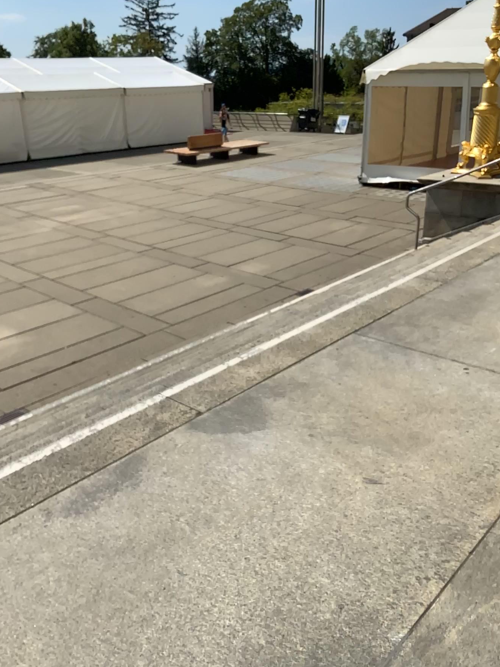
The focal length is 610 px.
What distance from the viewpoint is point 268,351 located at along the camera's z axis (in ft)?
11.8

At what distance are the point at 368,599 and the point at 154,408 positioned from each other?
1.49m

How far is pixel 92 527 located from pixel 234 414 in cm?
95

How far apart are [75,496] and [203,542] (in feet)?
1.96

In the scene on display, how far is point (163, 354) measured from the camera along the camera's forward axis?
3635 mm

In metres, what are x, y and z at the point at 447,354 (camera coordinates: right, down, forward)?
(1.15, 0.12, 3.57)

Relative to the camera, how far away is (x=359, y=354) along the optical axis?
3.57 m

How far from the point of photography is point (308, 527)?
2.22 m

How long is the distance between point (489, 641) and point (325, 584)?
50 centimetres

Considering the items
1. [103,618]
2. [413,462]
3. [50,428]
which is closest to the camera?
[103,618]

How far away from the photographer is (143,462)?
104 inches

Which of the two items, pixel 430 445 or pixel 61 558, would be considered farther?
pixel 430 445

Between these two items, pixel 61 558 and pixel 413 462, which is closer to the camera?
pixel 61 558

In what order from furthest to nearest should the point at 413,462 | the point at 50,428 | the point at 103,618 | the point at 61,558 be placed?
the point at 50,428 → the point at 413,462 → the point at 61,558 → the point at 103,618

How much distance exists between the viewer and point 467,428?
2.80 metres

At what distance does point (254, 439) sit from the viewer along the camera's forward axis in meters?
2.77

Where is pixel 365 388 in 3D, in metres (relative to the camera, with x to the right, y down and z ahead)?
(0.60, 0.29, 3.18)

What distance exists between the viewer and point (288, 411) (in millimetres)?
2999

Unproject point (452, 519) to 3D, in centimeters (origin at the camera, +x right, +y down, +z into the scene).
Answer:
(74, 68, 224)

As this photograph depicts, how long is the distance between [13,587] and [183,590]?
0.56 metres

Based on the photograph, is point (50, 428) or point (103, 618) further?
point (50, 428)

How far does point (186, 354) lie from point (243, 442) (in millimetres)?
1007

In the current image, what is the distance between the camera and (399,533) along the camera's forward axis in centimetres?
218
